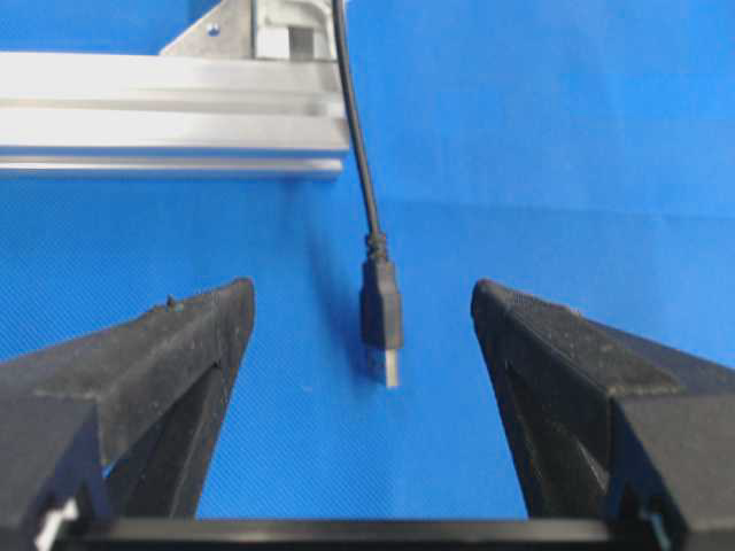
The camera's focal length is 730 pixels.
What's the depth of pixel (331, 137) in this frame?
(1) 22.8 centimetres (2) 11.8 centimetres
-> (1) 22.8 centimetres
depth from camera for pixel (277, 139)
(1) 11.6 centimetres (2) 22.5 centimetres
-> (2) 22.5 centimetres
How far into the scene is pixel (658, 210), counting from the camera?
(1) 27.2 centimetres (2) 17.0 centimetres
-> (1) 27.2 centimetres
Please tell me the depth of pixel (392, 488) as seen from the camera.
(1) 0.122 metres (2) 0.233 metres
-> (2) 0.233 metres
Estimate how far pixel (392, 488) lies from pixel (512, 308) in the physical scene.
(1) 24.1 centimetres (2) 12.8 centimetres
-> (2) 12.8 centimetres
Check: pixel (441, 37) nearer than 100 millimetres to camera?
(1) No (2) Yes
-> (1) No
